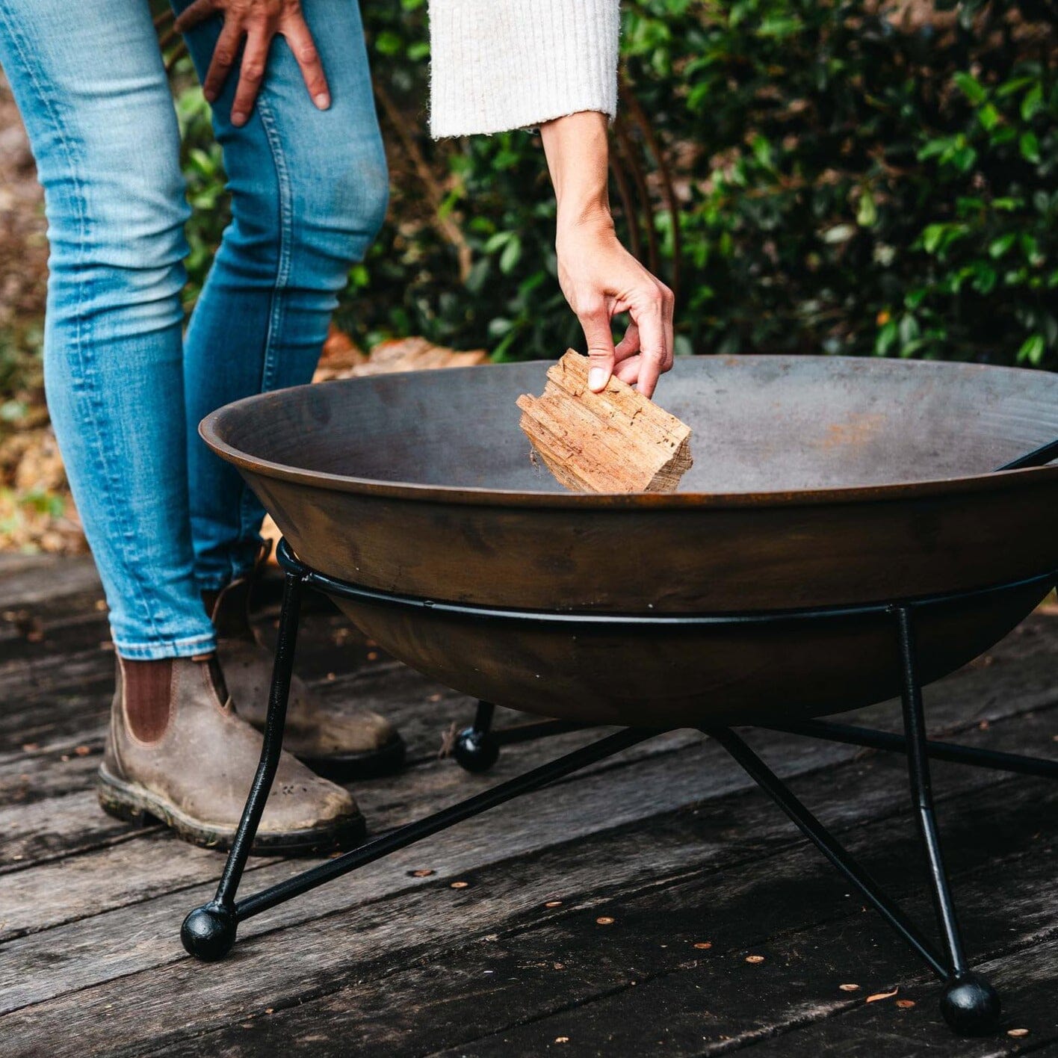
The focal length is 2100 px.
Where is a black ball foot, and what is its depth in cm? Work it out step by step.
Pixel: (208, 932)
Edges: (195, 956), (223, 907)
Span in pixels = sqrt((223 - 195)**2 + (956 - 907)**2) = 56 px
Physical span ~ 4.9 cm
Depth = focal length * physical span / span in pixels = 2100 * 4.9 / 56 = 183.8 cm
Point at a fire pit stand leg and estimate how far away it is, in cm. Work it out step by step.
Pixel: (950, 967)
Edges: (893, 608), (976, 1034)
Span in pixels = sqrt((976 - 893)**2 + (1034 - 608)**2) = 434 px
Physical span ~ 33.9 cm
Depth = focal length * physical span / span in pixels = 2100 * 33.9 / 434 = 164.0 cm
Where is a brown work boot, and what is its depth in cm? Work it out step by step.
Pixel: (208, 766)
Edges: (111, 707), (350, 846)
Span in pixels = sqrt((350 - 111)**2 + (846 - 707)**2) = 276 px
Physical span ~ 26.9 cm
Depth = focal length * physical span / span in pixels = 2100 * 26.9 / 276 = 204.7 cm
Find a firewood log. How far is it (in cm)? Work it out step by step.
Pixel: (604, 434)
Edges: (521, 396), (684, 472)
Span in pixels = sqrt((684 - 521)**2 + (472 - 396)**2) = 180 px
Physical span ~ 15.2 cm
Depth = focal length * physical span / span in pixels = 2100 * 15.2 / 180 = 177.3 cm
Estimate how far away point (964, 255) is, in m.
2.880
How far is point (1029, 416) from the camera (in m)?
1.920
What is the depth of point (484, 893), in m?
1.910
